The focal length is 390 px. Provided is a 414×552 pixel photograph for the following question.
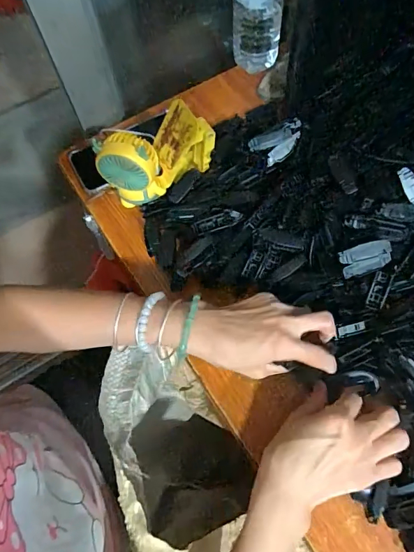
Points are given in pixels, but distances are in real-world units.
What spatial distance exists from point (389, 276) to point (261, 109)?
12.01 inches

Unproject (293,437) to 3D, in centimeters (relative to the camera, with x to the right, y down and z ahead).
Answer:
(7.1, 12.9, 32.2)

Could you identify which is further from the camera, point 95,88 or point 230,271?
point 95,88

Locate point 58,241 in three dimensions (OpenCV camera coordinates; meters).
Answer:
(-0.448, -0.108, 1.196)

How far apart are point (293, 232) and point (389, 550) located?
301 millimetres

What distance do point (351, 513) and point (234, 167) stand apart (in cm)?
36.6

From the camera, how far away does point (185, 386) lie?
507 mm

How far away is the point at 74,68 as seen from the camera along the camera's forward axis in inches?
33.59

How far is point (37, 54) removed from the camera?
4.859 feet

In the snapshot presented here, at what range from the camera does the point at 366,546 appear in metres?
0.346

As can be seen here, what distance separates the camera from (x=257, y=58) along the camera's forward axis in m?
0.609

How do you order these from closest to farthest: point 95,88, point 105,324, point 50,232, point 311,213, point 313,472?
1. point 313,472
2. point 105,324
3. point 311,213
4. point 95,88
5. point 50,232

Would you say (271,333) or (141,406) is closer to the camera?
(271,333)

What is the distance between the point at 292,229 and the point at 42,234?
3.257 feet

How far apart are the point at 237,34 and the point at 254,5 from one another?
5.7cm

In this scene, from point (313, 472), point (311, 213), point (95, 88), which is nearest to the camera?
point (313, 472)

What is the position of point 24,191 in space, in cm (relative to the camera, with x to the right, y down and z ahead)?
(-61.9, -29.2, 133.8)

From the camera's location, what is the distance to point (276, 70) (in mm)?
585

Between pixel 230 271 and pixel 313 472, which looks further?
pixel 230 271

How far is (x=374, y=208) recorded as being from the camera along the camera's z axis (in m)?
0.404

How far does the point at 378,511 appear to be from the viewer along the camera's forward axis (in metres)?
0.350

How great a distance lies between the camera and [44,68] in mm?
1521

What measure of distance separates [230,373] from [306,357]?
0.100 metres
